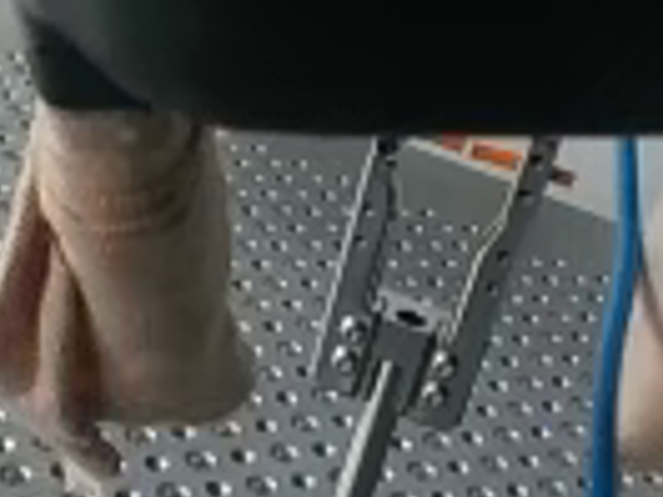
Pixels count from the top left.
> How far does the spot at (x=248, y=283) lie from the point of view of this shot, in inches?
21.9 in
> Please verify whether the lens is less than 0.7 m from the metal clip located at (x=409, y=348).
yes
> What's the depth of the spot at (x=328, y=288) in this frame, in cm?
57.1 cm
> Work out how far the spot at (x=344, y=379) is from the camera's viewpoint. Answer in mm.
302 mm
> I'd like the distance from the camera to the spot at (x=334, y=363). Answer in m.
0.300 m
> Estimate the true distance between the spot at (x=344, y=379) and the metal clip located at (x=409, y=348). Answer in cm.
1.5 cm
